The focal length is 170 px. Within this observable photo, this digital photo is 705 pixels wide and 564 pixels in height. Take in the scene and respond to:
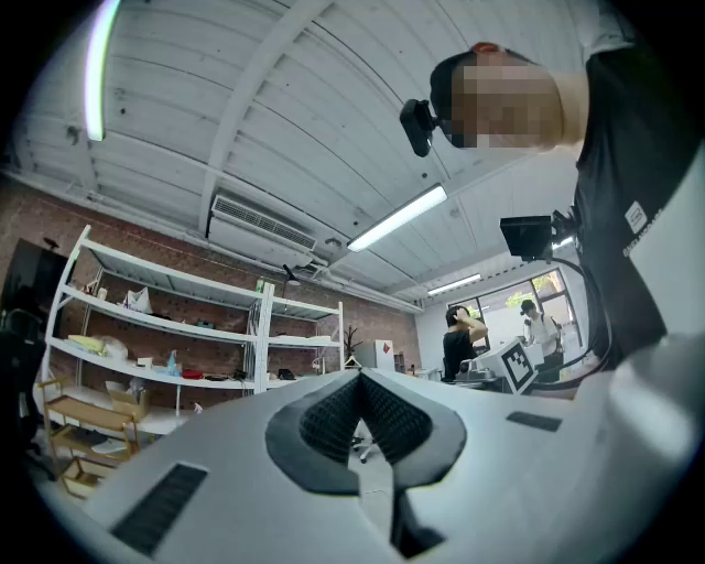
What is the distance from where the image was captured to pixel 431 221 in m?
2.080

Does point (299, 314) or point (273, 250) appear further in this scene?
point (299, 314)

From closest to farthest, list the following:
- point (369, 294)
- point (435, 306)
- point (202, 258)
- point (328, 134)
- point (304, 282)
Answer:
1. point (328, 134)
2. point (202, 258)
3. point (304, 282)
4. point (369, 294)
5. point (435, 306)

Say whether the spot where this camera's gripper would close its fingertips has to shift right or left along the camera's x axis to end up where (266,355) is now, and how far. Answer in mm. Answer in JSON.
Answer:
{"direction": "left", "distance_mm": 831}

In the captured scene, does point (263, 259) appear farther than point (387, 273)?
No

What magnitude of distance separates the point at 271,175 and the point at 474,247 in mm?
3237

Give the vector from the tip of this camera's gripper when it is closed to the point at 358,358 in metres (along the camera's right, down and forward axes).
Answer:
(0.046, 1.171, 2.510)

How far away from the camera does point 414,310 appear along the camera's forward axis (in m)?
4.598

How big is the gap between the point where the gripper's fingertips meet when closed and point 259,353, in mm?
1593

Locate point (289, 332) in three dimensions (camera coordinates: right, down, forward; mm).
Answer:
(-934, 667, 2206)

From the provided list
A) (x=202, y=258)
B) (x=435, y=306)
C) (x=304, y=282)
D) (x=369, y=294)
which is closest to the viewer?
(x=202, y=258)

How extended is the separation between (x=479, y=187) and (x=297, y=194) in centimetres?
209.9

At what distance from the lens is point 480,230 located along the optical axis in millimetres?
2188

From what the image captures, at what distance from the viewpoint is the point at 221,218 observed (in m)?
1.454

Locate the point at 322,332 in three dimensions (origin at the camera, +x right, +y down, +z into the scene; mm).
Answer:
(-540, 770, 2620)

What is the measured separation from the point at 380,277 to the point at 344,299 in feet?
3.000

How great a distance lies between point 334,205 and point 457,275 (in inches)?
131.62

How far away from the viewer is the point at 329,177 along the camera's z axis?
1477 millimetres

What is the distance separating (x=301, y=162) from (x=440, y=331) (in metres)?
4.957

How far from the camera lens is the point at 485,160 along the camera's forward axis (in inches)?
46.88

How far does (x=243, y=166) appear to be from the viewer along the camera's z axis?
122.4 cm

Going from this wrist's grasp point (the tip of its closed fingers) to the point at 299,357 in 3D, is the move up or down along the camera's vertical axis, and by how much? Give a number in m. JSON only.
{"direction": "down", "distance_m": 0.976}

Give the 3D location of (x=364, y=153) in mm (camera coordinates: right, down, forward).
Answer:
(79, -1189, 1266)

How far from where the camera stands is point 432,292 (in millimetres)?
3369

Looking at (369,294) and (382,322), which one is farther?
(382,322)

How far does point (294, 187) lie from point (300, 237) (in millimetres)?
589

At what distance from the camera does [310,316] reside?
7.802ft
